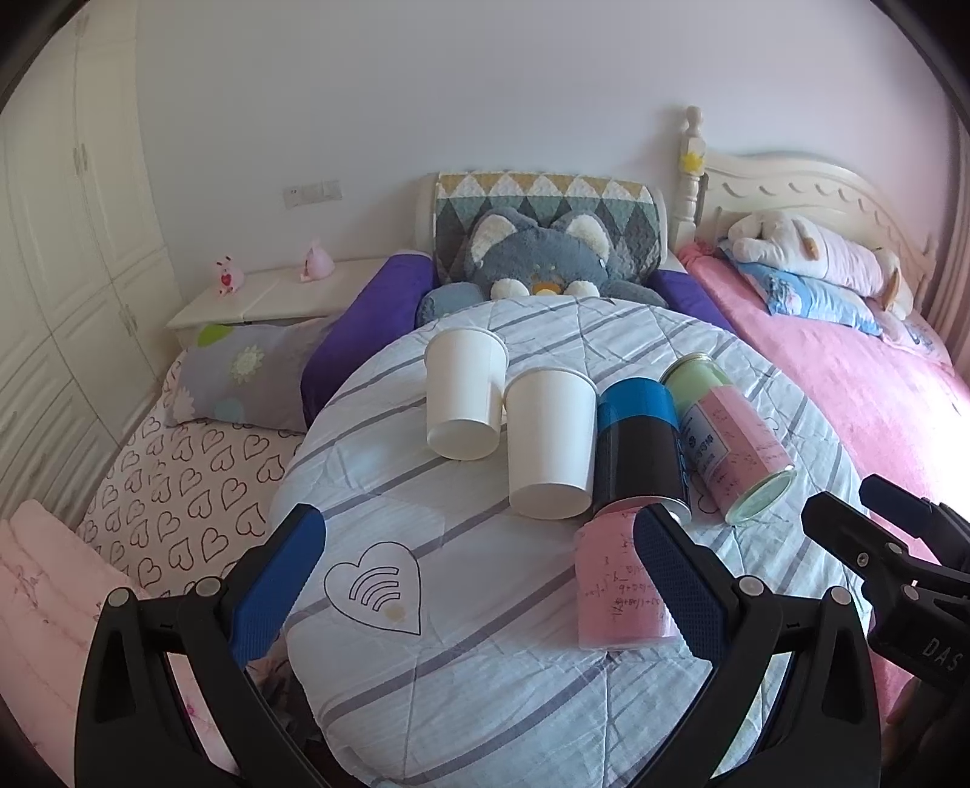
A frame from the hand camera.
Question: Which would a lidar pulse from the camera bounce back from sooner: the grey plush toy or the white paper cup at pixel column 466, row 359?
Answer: The white paper cup

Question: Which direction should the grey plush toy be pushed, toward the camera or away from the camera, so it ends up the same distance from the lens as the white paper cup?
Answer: Toward the camera

